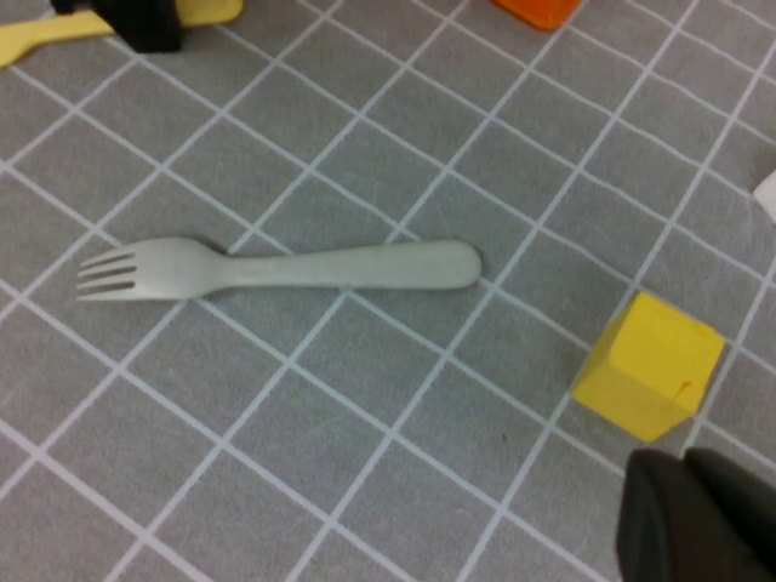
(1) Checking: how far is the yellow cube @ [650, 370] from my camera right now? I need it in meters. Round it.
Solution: Approximately 0.26m.
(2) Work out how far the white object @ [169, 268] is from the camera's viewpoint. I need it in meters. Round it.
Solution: That's 0.27m.
